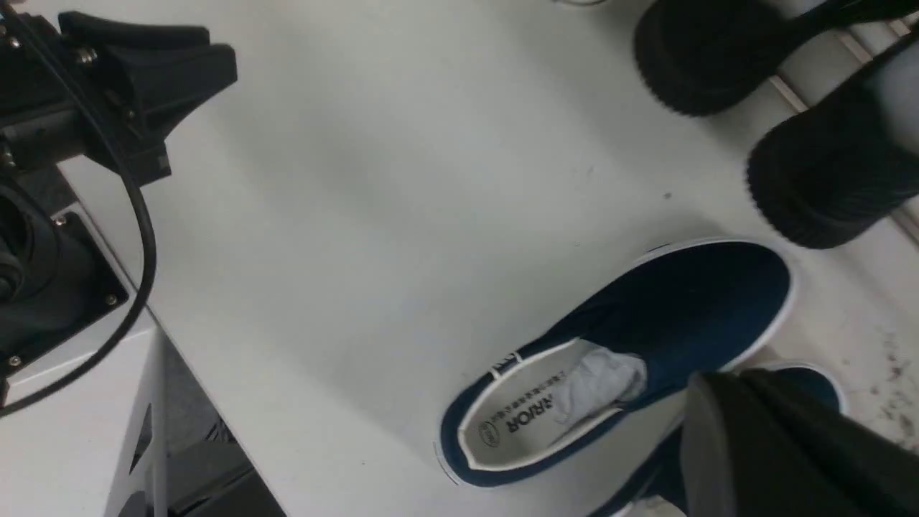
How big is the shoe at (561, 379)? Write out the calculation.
True size ~ 26.0 cm
Endpoints: (439, 447), (782, 259)
Apparent size = sqrt((782 - 439)**2 + (447 - 259)**2) = 391 px
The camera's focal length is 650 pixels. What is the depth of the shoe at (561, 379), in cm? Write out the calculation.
Distance = focal length * true size / apparent size = 650 * 26.0 / 391 = 43.2 cm
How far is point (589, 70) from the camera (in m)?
0.51
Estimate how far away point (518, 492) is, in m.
0.43
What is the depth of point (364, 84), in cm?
50.0
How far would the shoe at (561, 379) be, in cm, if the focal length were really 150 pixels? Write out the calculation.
Distance = focal length * true size / apparent size = 150 * 26.0 / 391 = 10.0 cm
